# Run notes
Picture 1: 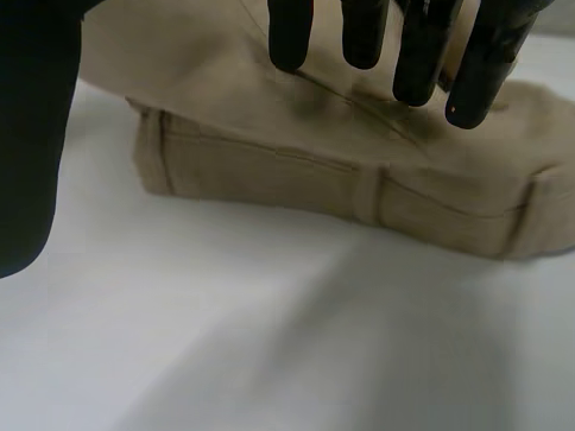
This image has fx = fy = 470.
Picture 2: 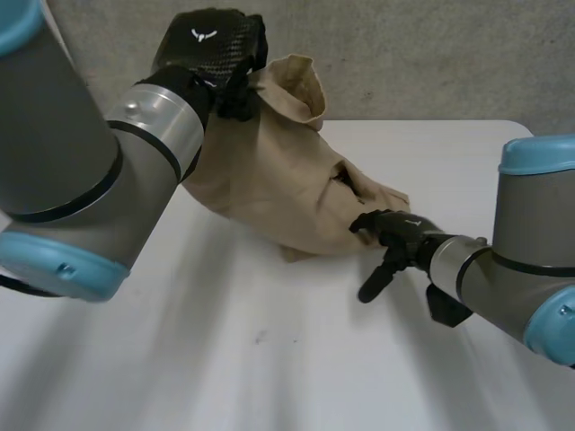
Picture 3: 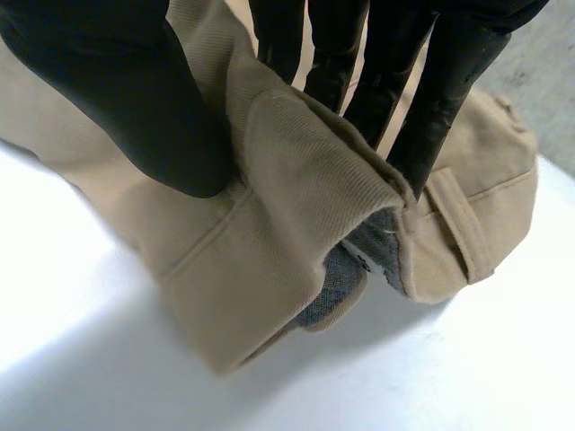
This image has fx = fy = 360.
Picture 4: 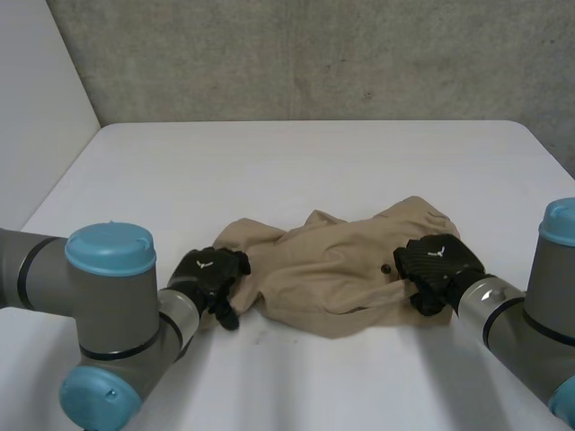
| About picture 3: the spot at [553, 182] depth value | 21.8 inches |
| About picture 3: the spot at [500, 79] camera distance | 23.2 inches |
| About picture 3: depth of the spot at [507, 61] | 22.6 inches |
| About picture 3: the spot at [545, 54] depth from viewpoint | 21.4 inches |
